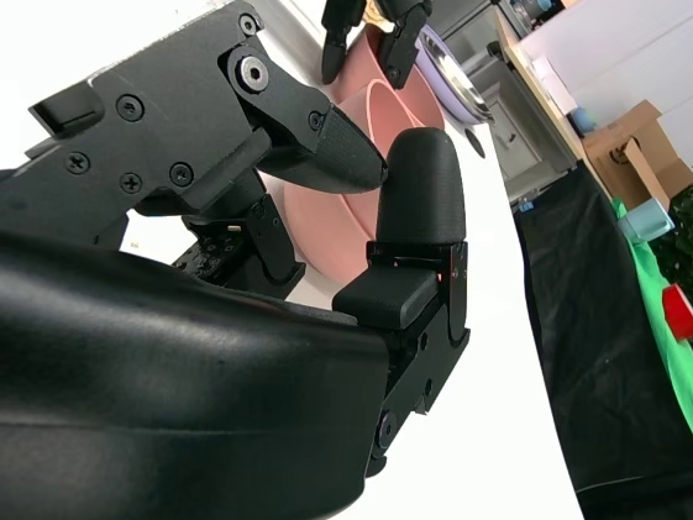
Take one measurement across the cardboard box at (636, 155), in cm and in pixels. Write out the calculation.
Physical size: about 41.5 cm
Endpoints: (615, 121), (669, 207)
Size in pixels = sqrt((669 - 615)^2 + (207 - 121)^2) = 102 px
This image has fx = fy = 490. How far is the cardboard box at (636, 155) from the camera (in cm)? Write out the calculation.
Distance from the camera = focal length * physical size / size in pixels = 490 * 41.5 / 102 = 199.4 cm
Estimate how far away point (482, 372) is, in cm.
41.7
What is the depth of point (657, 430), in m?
0.706
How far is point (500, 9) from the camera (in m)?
2.087
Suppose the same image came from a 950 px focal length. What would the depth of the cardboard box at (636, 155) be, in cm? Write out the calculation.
Distance from the camera = focal length * physical size / size in pixels = 950 * 41.5 / 102 = 386.5 cm
